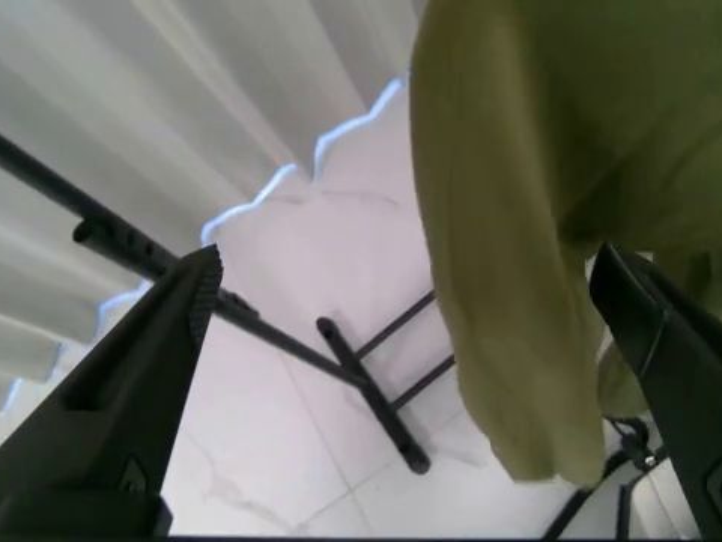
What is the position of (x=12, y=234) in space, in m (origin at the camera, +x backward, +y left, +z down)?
(-1.141, 0.812, -0.086)

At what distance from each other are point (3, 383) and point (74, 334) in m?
0.246

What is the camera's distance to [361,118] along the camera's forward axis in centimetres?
139.3

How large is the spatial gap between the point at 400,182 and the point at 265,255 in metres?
0.410

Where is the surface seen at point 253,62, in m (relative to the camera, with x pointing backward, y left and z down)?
(-1.120, 0.246, -0.476)

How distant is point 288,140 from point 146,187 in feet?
1.219

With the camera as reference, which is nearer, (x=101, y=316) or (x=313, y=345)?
(x=313, y=345)

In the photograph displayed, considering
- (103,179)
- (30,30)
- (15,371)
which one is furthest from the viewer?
(15,371)

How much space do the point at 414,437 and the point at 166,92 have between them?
0.903 meters

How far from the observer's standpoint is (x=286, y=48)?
3.746 ft

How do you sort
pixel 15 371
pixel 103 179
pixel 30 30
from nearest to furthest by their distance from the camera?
pixel 30 30, pixel 103 179, pixel 15 371

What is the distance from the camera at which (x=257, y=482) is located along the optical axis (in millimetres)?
1078

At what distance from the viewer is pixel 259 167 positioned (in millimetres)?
1354

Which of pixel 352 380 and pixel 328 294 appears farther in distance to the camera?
pixel 328 294

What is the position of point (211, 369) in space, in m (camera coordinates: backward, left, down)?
(-1.239, 0.378, 0.250)

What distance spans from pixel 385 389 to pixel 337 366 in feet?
0.686

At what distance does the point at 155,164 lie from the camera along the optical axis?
1.189 meters

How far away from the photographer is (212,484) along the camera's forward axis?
43.90 inches

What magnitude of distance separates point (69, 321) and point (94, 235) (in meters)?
1.092

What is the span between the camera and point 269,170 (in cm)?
138.5

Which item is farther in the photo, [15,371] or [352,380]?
[15,371]

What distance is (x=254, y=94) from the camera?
3.823 ft

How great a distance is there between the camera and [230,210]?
4.640ft
